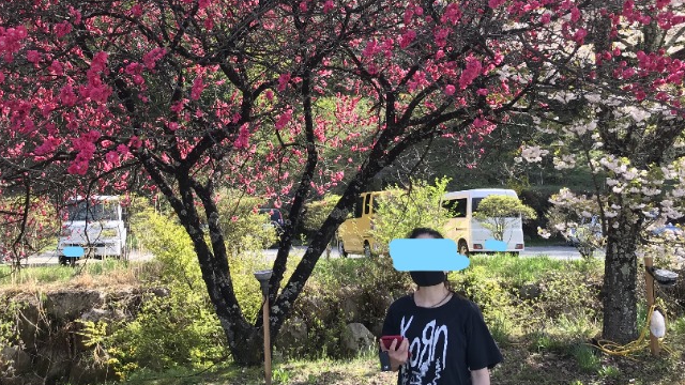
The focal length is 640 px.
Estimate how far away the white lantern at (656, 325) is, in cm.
542.6
